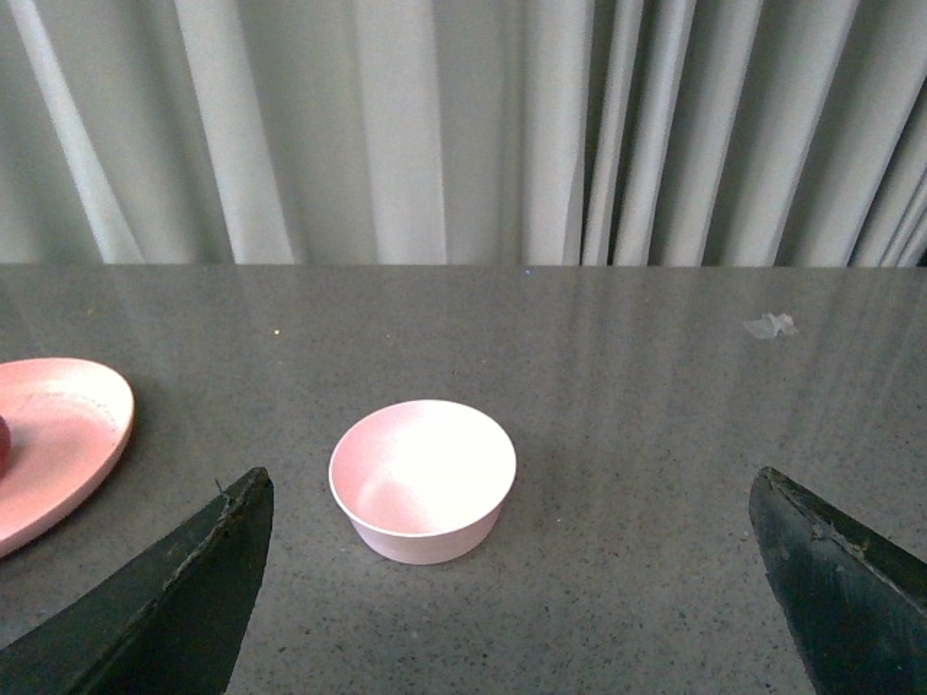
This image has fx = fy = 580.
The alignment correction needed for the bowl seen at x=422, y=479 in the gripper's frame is 39 mm to the left and 218 mm down.
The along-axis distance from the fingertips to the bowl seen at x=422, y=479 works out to 240 mm.
